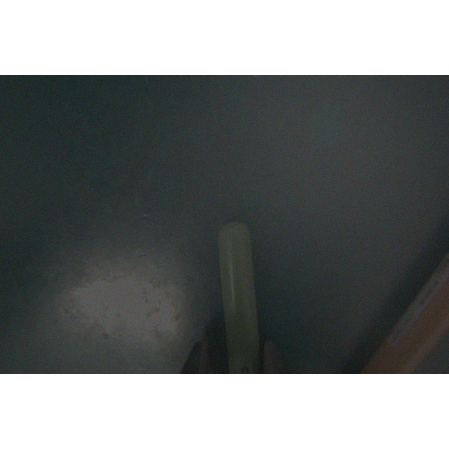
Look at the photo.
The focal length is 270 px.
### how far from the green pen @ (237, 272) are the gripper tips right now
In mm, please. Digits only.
33

